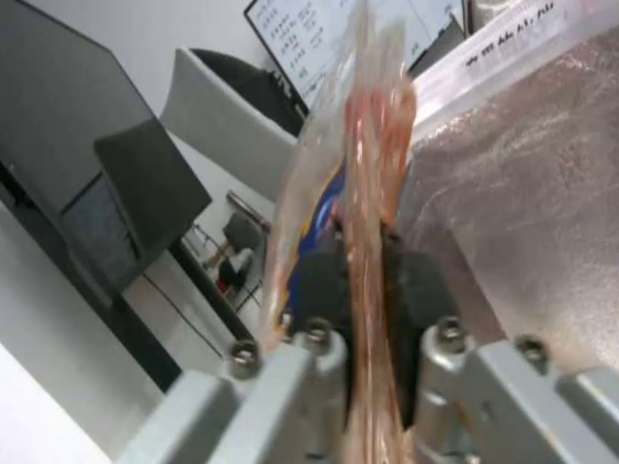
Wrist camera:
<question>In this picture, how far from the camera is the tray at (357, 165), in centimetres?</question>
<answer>It's 12.5 centimeters away.</answer>
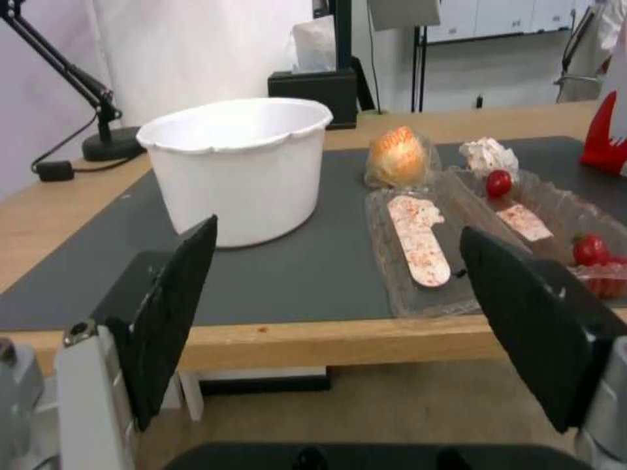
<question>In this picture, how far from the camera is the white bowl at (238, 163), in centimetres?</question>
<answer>It's 30.5 centimeters away.</answer>
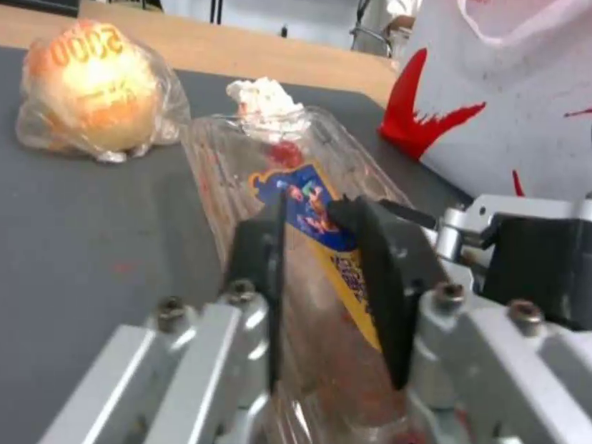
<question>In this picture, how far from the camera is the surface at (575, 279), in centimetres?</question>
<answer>It's 10.3 centimeters away.</answer>
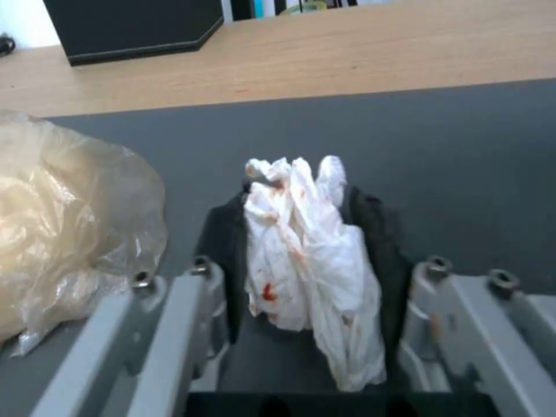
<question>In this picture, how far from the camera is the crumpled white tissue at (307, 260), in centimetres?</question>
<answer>It's 9.3 centimeters away.</answer>
